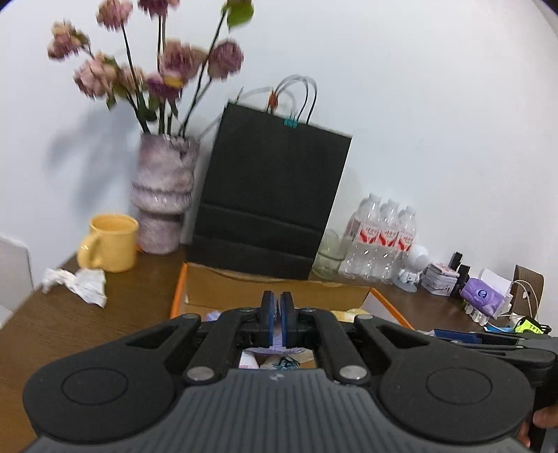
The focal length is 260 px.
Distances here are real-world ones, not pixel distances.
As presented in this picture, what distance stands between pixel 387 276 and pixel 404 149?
0.355 meters

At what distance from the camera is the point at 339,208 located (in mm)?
650

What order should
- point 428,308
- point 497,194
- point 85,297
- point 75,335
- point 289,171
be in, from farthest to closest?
point 497,194 → point 428,308 → point 289,171 → point 85,297 → point 75,335

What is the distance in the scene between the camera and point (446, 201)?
0.690 metres

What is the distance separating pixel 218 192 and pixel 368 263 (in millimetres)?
421

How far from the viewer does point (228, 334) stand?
0.081 meters

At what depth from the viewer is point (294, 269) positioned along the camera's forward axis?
1.789ft

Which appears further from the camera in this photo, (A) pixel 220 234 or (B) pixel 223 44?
(A) pixel 220 234

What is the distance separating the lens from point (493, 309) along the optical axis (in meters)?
0.519

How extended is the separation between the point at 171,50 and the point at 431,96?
67.0 cm

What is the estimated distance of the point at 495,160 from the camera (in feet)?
2.202

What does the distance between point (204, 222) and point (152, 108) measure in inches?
9.65

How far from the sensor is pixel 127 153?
524 mm

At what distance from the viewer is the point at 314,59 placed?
512 mm

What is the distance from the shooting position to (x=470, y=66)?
1.791ft

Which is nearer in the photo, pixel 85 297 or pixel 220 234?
pixel 85 297

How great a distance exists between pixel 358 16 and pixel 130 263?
2.575 feet

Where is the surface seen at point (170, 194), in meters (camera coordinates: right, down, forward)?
(-0.202, -0.073, 0.460)

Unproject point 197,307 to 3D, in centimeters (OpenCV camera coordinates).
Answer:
(-12.5, 11.5, 38.2)

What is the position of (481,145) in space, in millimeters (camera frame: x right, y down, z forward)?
(692, -297, 645)

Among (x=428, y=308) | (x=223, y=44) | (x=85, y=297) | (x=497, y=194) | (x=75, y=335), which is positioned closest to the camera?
(x=75, y=335)

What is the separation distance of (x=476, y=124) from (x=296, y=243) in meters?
0.731

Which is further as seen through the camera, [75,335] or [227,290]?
[227,290]
